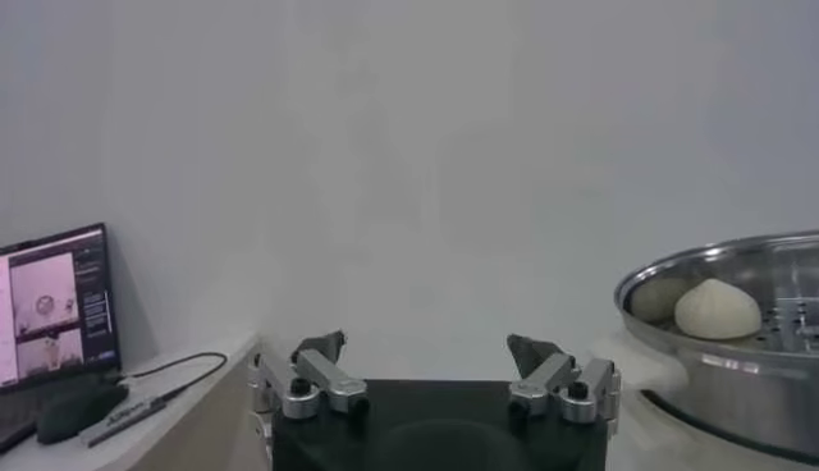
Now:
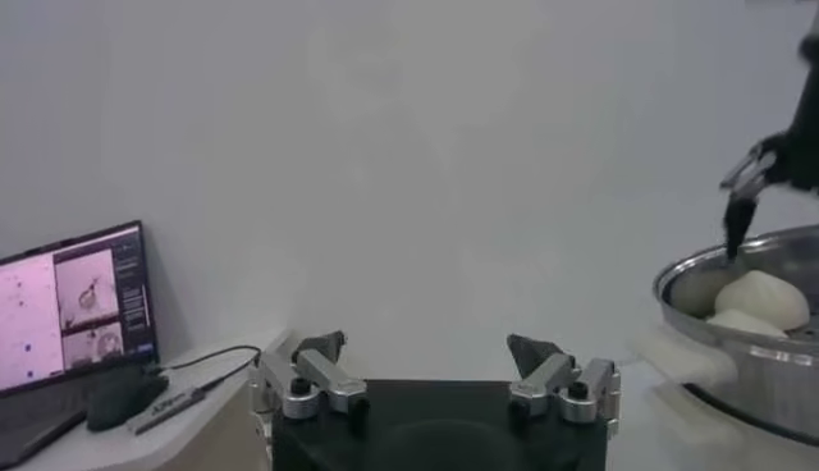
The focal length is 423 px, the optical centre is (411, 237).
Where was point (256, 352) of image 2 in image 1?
[222, 359]
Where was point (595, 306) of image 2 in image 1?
[564, 313]
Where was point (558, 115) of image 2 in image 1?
[528, 124]
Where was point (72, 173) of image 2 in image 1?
[30, 173]
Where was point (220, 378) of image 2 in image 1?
[182, 386]
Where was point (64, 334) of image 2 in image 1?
[19, 341]
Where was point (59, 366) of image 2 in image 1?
[13, 375]
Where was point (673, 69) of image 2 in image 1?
[639, 82]
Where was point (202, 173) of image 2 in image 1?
[170, 175]
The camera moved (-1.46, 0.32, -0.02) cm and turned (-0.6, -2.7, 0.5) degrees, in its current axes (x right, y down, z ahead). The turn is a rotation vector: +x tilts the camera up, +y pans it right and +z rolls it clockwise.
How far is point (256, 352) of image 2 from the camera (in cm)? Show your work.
Match in image 1: (222, 359)
Lens distortion: small
With the camera's turn undone = (222, 359) rotated by (0.6, 2.7, -0.5) degrees = (247, 353)
Shift in x = 247 - 256 = -9 px, too small to triangulate
Depth by eye ≈ 62.0 cm
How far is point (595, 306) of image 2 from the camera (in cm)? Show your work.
Match in image 1: (564, 313)
Lens distortion: small
With the camera's turn undone = (564, 313) rotated by (0.6, 2.7, -0.5) degrees = (587, 308)
Shift in x = 587 - 595 = -8 px, too small to triangulate
Depth by eye ≈ 68.4 cm
